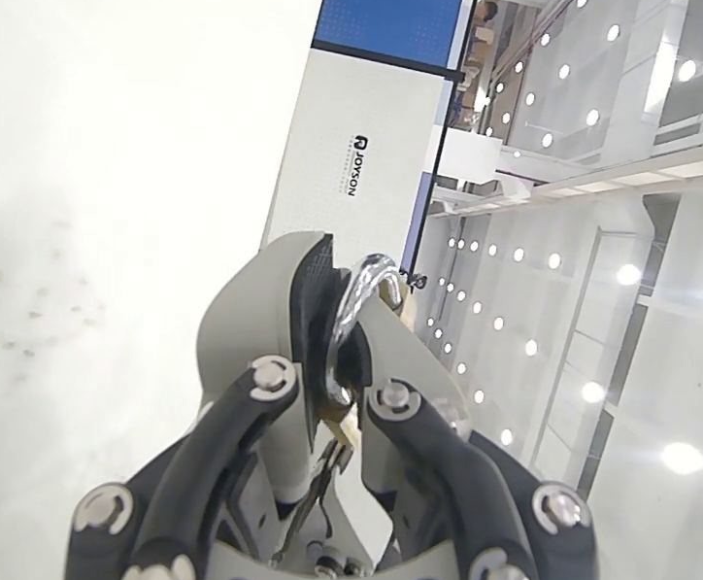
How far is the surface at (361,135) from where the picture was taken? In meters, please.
Around 2.847 m.

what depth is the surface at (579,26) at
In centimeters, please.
Roughly 602.2 cm from the viewpoint.

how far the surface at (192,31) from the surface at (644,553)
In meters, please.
I'd say 6.082 m.

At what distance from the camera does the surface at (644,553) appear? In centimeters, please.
The surface at (644,553) sits about 466.6 cm away.

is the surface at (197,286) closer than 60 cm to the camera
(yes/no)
yes

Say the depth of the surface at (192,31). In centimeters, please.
Its depth is about 26.3 cm.

